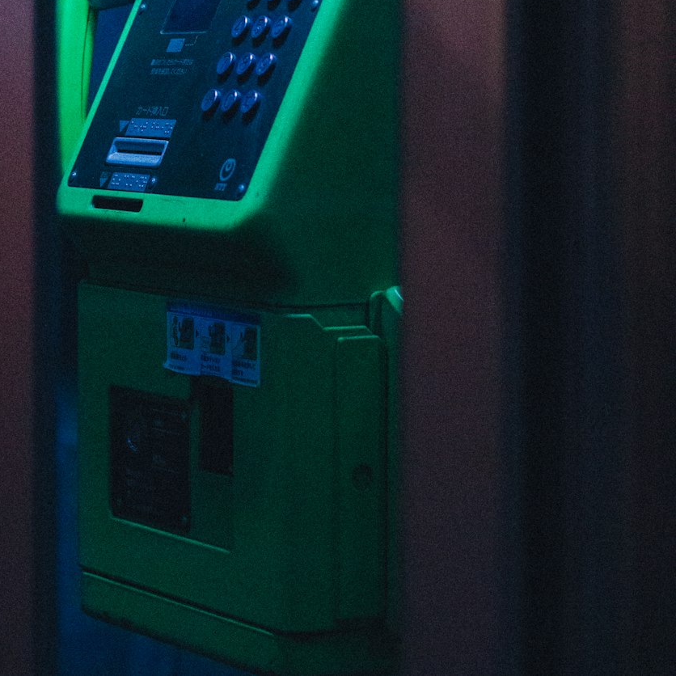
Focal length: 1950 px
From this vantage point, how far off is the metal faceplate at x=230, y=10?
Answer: 121.8 cm.
